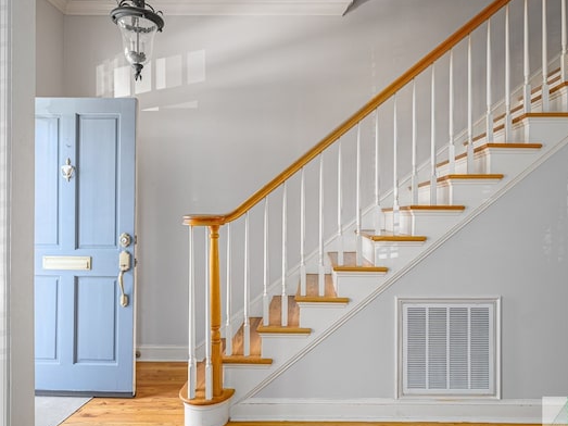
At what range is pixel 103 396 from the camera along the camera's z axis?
298 cm

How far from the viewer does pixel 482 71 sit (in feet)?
11.3

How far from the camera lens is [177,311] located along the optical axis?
365 centimetres

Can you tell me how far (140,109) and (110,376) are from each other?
87.2 inches

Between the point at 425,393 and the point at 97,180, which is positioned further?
the point at 97,180

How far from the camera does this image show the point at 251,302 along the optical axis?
3.49 metres

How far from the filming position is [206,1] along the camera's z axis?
3.57 m

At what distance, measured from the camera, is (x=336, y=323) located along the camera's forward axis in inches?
97.4

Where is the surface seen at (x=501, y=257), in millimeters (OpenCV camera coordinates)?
(1344, 272, 2417)

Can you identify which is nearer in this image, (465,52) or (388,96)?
(388,96)

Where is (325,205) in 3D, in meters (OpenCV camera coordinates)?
(0.37, -0.06, 3.52)

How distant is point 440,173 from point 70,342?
305 cm

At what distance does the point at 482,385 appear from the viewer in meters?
2.44

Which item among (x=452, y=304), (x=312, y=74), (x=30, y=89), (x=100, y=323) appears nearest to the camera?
(x=30, y=89)

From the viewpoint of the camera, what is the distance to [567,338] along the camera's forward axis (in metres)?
2.39

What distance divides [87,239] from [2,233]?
1575mm

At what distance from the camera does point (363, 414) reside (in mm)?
2481

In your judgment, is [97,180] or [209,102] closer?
[97,180]

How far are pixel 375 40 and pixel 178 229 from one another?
2.42m

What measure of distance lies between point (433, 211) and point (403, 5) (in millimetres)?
2126

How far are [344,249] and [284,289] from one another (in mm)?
1203

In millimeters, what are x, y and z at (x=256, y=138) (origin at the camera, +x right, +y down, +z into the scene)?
(-237, -661, 3592)

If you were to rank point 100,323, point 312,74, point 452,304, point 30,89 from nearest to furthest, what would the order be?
point 30,89
point 452,304
point 100,323
point 312,74
